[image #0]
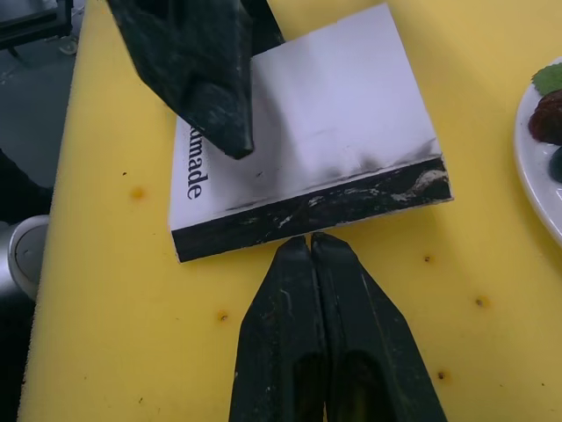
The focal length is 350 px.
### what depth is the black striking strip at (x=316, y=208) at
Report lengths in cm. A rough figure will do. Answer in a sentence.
The distance between the lens and the black striking strip at (x=316, y=208) is 10 cm.

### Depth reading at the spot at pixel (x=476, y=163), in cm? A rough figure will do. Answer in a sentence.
The depth of the spot at pixel (x=476, y=163) is 12 cm.

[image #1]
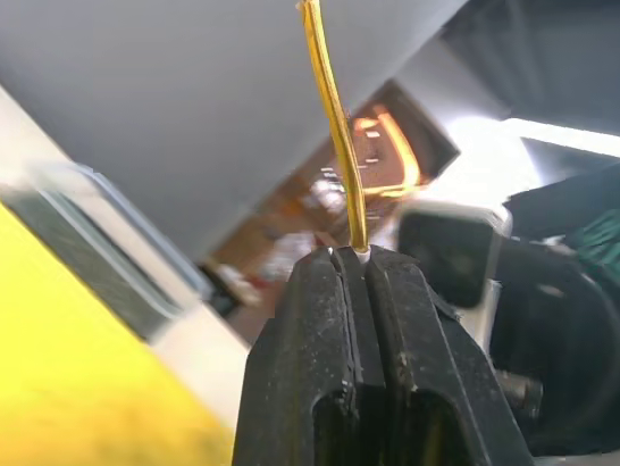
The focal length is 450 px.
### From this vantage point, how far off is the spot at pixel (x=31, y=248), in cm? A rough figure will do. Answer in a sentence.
The distance from the camera to the spot at pixel (x=31, y=248) is 38 cm.

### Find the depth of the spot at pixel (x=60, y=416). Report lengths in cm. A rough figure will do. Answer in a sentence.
The spot at pixel (x=60, y=416) is at a depth of 28 cm.

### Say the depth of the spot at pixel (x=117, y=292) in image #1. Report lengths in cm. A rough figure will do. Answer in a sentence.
The spot at pixel (x=117, y=292) in image #1 sits 42 cm from the camera.

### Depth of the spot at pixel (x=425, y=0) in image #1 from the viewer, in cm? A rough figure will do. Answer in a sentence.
By my estimate, the spot at pixel (x=425, y=0) in image #1 is 85 cm from the camera.

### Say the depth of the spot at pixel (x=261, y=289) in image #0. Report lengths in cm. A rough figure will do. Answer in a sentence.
The z-distance from the camera to the spot at pixel (x=261, y=289) in image #0 is 7 cm.

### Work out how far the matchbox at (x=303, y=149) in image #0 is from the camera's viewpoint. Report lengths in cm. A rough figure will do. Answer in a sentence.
Relative to the camera, the matchbox at (x=303, y=149) in image #0 sits at a depth of 11 cm.

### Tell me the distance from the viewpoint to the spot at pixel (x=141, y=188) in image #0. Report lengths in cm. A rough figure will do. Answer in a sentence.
The spot at pixel (x=141, y=188) in image #0 sits 13 cm from the camera.

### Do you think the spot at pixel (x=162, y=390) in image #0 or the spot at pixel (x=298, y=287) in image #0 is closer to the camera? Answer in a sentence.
Between the spot at pixel (x=162, y=390) in image #0 and the spot at pixel (x=298, y=287) in image #0, the one more in the foreground is the spot at pixel (x=298, y=287) in image #0.

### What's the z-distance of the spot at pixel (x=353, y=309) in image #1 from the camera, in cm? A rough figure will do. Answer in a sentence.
Looking through the camera, the spot at pixel (x=353, y=309) in image #1 is about 7 cm away.

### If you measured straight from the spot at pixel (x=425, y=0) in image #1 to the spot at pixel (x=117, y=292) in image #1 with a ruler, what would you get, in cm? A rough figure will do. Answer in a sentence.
In the real scene, the spot at pixel (x=425, y=0) in image #1 and the spot at pixel (x=117, y=292) in image #1 are separated by 78 cm, point to point.

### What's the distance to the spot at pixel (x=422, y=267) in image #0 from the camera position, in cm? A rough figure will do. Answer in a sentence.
The spot at pixel (x=422, y=267) in image #0 appears at a camera distance of 10 cm.

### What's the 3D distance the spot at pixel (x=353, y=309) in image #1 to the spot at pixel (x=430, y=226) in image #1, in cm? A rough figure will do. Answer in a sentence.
As the crow flies, the spot at pixel (x=353, y=309) in image #1 to the spot at pixel (x=430, y=226) in image #1 is 13 cm.

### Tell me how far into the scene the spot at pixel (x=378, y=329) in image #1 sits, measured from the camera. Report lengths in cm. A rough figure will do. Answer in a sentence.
By my estimate, the spot at pixel (x=378, y=329) in image #1 is 7 cm from the camera.

